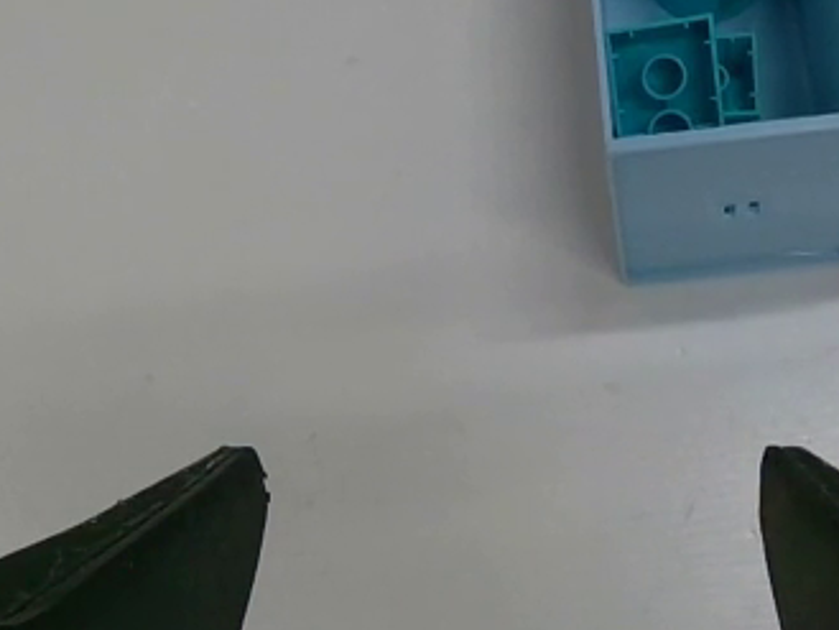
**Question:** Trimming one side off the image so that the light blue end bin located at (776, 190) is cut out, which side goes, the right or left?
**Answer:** right

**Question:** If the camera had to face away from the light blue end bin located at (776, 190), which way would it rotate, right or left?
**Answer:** left

